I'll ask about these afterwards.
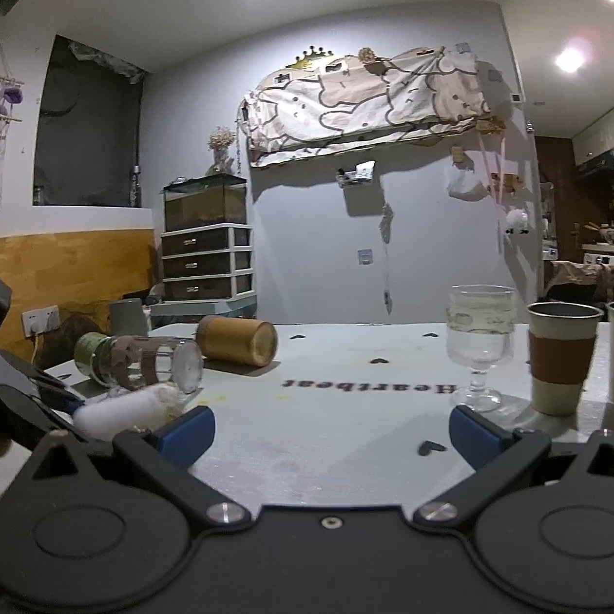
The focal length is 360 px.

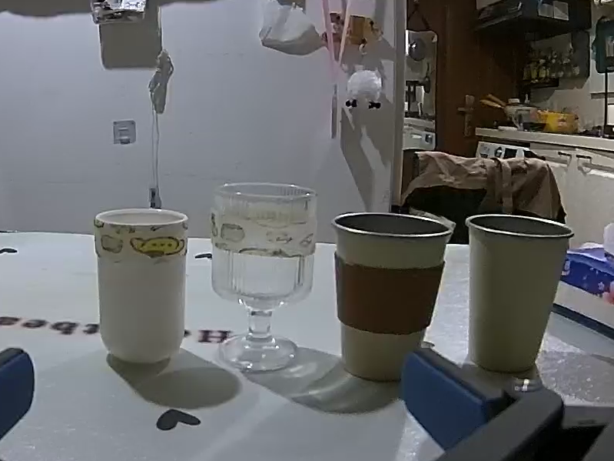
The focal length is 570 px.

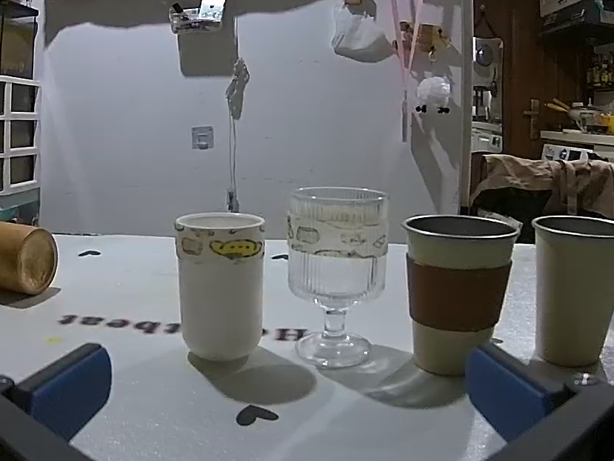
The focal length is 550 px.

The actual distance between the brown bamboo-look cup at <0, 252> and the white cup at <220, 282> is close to 26.7 centimeters.
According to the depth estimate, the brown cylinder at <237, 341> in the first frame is 51.7 centimeters from the camera.
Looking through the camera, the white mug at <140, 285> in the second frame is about 37.3 centimeters away.
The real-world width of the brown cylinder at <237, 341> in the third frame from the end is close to 7.2 centimeters.
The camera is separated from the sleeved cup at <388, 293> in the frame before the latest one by 35.1 centimeters.
